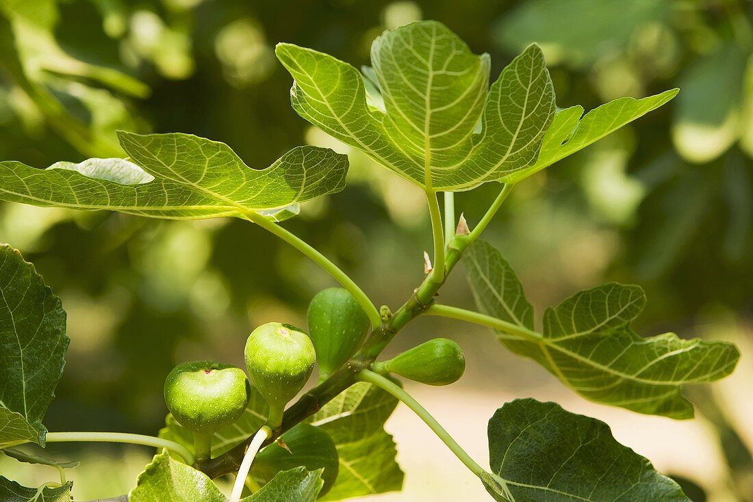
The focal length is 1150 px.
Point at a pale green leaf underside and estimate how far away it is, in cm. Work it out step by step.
Location: (428, 107)
Opposite edges: (294, 82), (547, 125)
Size in the image = √((547 - 294)² + (125 - 82)²) = 257 px
Physical size ≈ 10.8 cm
Distance from the camera = focal length · physical size / size in the image = 1150 · 10.8 / 257 = 48.3 cm
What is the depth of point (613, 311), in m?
0.615
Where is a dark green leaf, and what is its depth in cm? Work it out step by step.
Location: (600, 341)
Opposite edges: (471, 284), (721, 377)
Size in the image = √((721 - 471)² + (377 - 284)²) = 267 px
Physical size ≈ 14.6 cm
Distance from the camera = focal length · physical size / size in the image = 1150 · 14.6 / 267 = 62.9 cm
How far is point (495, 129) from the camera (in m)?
0.494
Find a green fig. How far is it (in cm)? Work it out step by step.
Location: (278, 364)
Opposite edges: (276, 427), (279, 323)
Size in the image = √((279 - 276)² + (427 - 323)²) = 104 px
Physical size ≈ 4.8 cm
Distance from the camera = focal length · physical size / size in the image = 1150 · 4.8 / 104 = 53.1 cm
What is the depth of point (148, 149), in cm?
48.3
